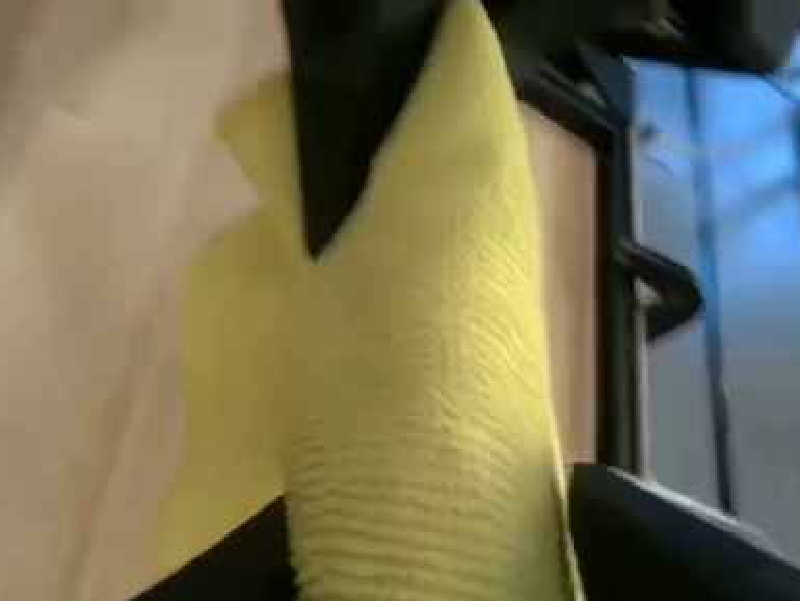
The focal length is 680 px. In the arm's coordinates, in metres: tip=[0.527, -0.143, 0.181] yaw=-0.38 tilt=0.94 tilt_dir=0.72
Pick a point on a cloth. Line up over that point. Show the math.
Cloth: pixel (412, 479)
Where the gripper would land: (466, 492)
Gap right in the image ≈ -0.022 m
Gap up in the image ≈ -0.005 m
Image right, in the arm's axes = (cos(yaw), sin(yaw)) = (cos(-0.38), sin(-0.38)) = (0.929, -0.371)
Image up, in the arm's axes = (-sin(yaw), cos(yaw)) = (0.371, 0.929)
Move = gap right × image right + gap up × image up = -0.022 × (0.929, -0.371) + (-0.005) × (0.371, 0.929) = (-0.022, 0.004) m
Target = tip + move = (0.527, -0.143) + (-0.022, 0.004) = (0.505, -0.139) m
Length of the move = √((-0.022)² + 0.004²) = 0.022 m
Already lined up (within 0.02 m)? 0.022 ≥ 0.02, so no
